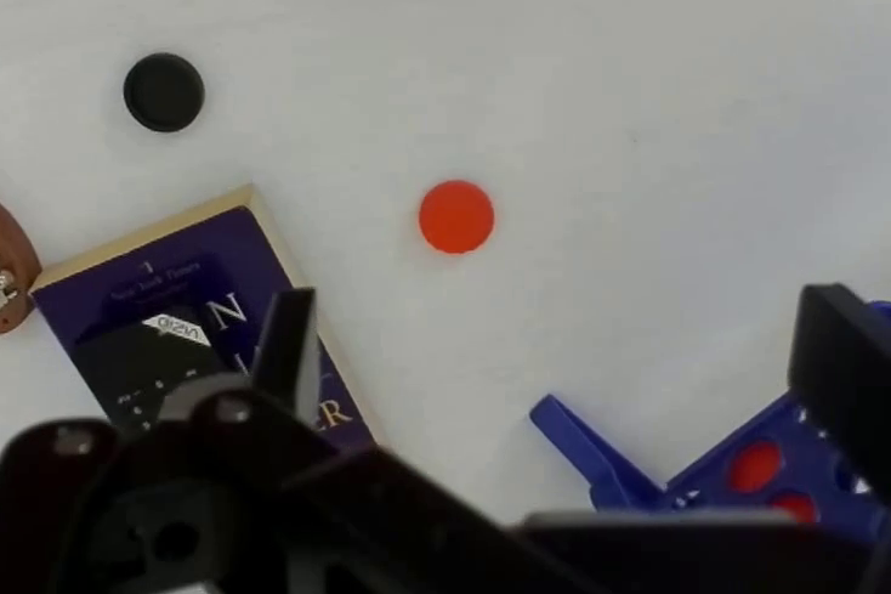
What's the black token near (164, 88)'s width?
Approximately 3.1 cm.
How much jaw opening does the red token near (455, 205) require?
Approximately 3.2 cm.
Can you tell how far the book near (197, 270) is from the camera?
Approximately 36.2 cm.
